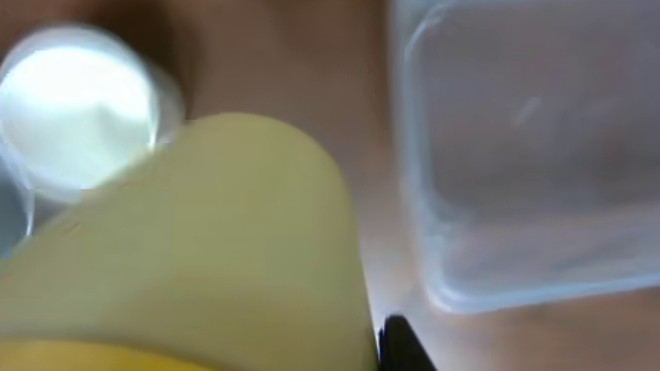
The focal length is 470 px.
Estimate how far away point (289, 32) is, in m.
0.308
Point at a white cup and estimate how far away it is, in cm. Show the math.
Pixel: (78, 107)
Endpoints: (0, 153), (143, 57)
Apparent size = √((143 - 0)² + (153 - 57)²) = 172 px
True size ≈ 8.3 cm
Depth = focal length × true size / apparent size = 470 × 8.3 / 172 = 22.7 cm
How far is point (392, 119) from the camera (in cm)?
32.0
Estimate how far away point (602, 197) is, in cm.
33.9
